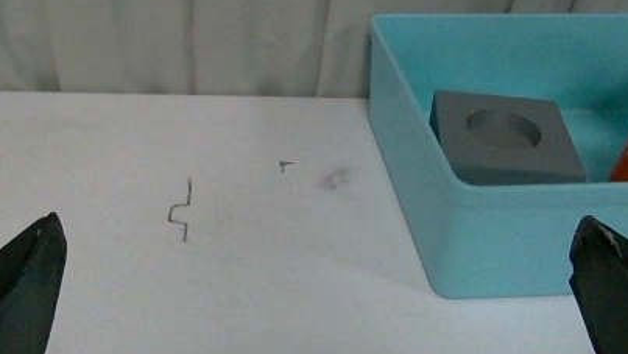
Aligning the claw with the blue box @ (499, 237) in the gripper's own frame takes 14.3 cm to the right and 19.4 cm down.
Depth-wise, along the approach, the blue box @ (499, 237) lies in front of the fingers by 20.3 cm.
